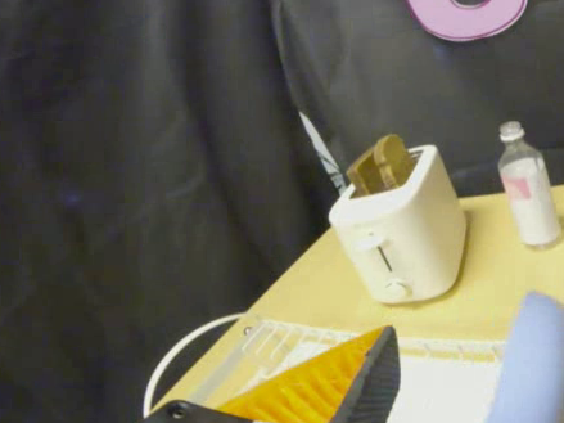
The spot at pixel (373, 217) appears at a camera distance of 20.4 inches.
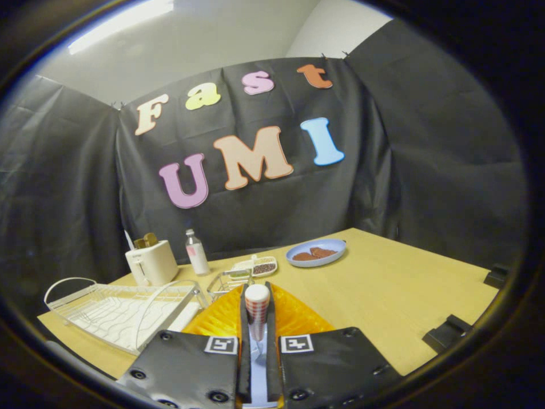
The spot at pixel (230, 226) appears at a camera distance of 39.5 inches.
